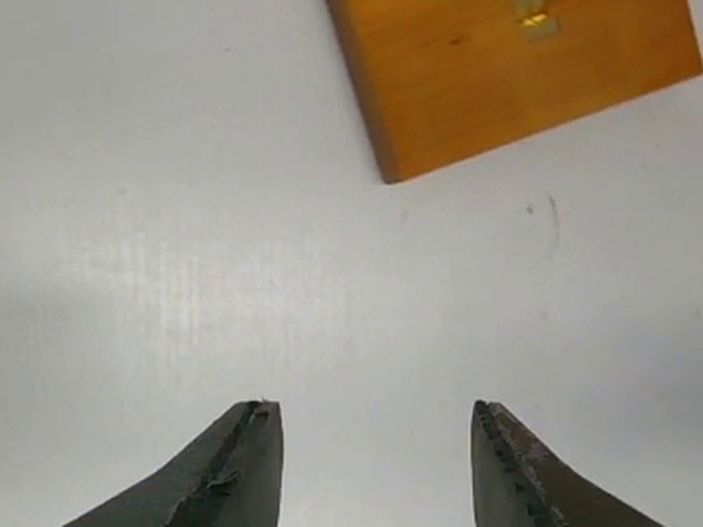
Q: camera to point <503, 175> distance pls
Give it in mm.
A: Roughly 469 mm.
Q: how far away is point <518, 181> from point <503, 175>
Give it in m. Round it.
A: Roughly 0.01 m.
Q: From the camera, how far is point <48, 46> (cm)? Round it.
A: Roughly 38 cm.
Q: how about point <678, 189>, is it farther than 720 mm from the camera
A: No.
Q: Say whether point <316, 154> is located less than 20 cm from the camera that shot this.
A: No.
